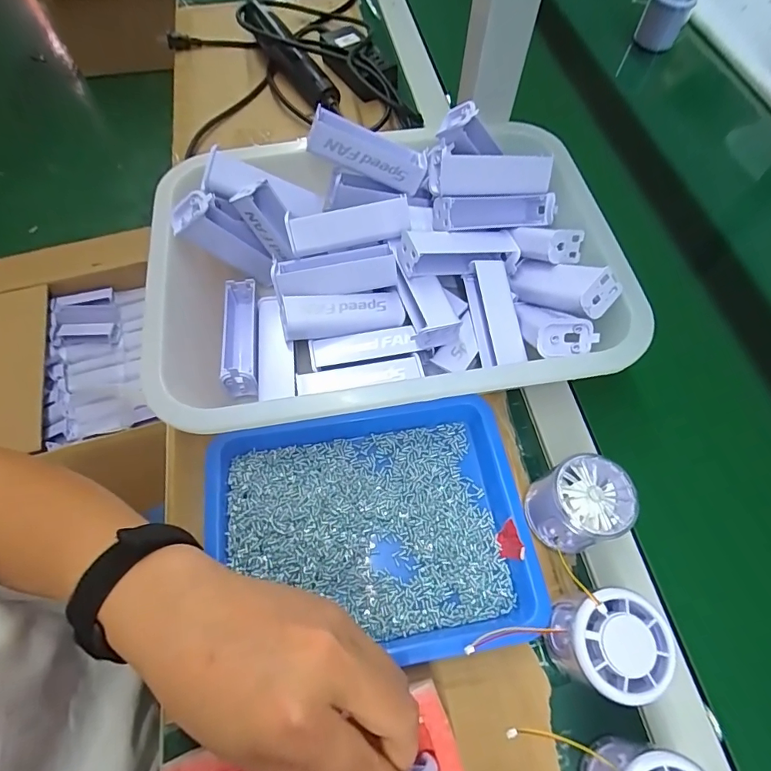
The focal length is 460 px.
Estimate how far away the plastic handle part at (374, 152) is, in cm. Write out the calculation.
Edges: (310, 126), (424, 178)
True size ≈ 10.9 cm
Size in the image = √((424 - 310)² + (178 - 126)²) = 125 px
Depth = focal length × true size / size in the image = 460 × 10.9 / 125 = 40.1 cm
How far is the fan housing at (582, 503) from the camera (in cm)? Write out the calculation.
Edges: (528, 524), (632, 482)
True size ≈ 7.8 cm
Size in the image = √((632 - 528)² + (524 - 482)²) = 112 px
Depth = focal length × true size / size in the image = 460 × 7.8 / 112 = 32.0 cm
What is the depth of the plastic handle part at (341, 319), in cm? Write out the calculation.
Edges: (281, 320), (405, 313)
True size ≈ 10.5 cm
Size in the image = √((405 - 281)² + (320 - 313)²) = 124 px
Depth = focal length × true size / size in the image = 460 × 10.5 / 124 = 39.0 cm
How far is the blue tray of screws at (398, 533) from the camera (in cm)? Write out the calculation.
Edges: (204, 531), (531, 533)
True size ≈ 23.1 cm
Size in the image = √((531 - 204)² + (533 - 531)²) = 327 px
Depth = focal length × true size / size in the image = 460 × 23.1 / 327 = 32.5 cm
